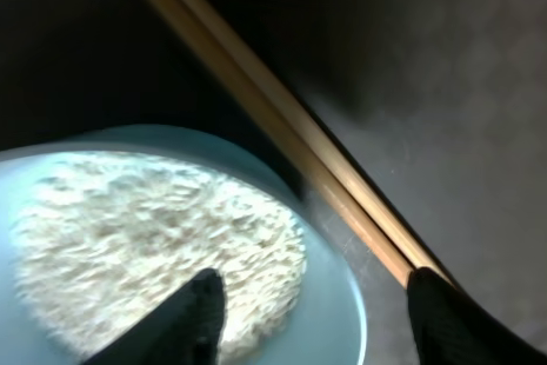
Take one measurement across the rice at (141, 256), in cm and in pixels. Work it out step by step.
Physical span ≈ 9.0 cm
Edges: (18, 252), (305, 262)
Span in pixels = √((305 − 18)² + (262 − 252)²) = 287 px
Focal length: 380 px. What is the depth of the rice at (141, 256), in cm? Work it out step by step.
Distance from the camera = focal length × physical span / span in pixels = 380 × 9.0 / 287 = 11.9 cm
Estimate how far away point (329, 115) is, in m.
0.126
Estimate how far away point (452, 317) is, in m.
0.067
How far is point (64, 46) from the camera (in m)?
0.107
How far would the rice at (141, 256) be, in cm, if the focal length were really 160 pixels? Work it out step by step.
Distance from the camera = focal length × physical span / span in pixels = 160 × 9.0 / 287 = 5.0 cm
